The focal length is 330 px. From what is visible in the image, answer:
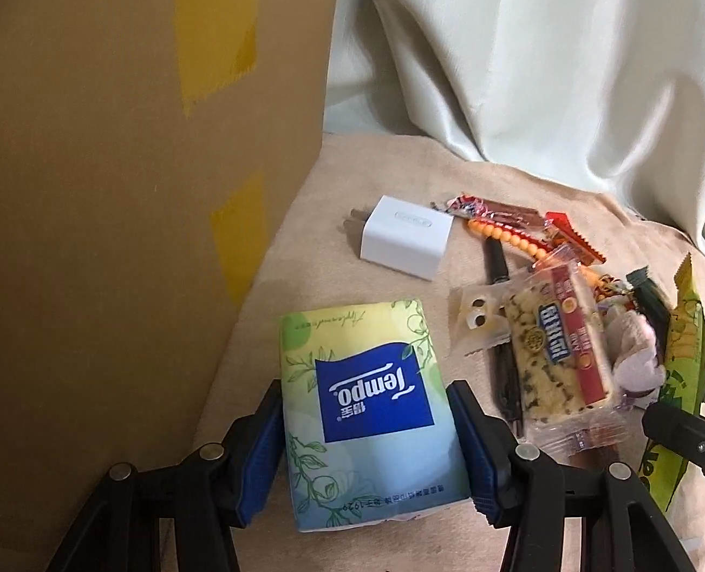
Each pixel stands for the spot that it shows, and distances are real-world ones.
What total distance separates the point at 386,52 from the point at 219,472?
0.314 m

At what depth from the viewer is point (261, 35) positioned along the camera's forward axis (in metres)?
0.106

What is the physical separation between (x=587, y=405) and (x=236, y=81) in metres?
0.190

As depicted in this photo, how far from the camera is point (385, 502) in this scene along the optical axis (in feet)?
0.247

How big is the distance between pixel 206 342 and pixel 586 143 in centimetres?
36.9

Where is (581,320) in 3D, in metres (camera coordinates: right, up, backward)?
(0.103, -0.015, -0.124)

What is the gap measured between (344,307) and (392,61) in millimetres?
251

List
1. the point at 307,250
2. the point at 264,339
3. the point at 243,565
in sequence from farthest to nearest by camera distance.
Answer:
the point at 307,250, the point at 264,339, the point at 243,565

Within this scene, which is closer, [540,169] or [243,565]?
[243,565]

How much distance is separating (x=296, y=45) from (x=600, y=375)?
0.708 ft

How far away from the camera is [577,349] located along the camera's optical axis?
120 millimetres

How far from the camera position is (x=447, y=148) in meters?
0.293

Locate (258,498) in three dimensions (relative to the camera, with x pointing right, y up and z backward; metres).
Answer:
(-0.025, -0.055, -0.071)

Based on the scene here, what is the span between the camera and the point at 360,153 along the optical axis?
0.965 feet

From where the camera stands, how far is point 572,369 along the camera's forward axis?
0.119m

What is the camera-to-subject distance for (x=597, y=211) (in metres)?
0.293

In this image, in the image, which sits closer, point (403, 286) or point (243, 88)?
point (243, 88)

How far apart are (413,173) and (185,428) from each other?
252 mm

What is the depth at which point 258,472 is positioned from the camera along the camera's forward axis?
76 millimetres

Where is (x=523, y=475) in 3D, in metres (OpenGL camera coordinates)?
(0.040, -0.045, -0.062)

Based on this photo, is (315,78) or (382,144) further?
(382,144)

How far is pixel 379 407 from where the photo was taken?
93 mm

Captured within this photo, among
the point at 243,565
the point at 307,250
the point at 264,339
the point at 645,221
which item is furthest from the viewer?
the point at 645,221
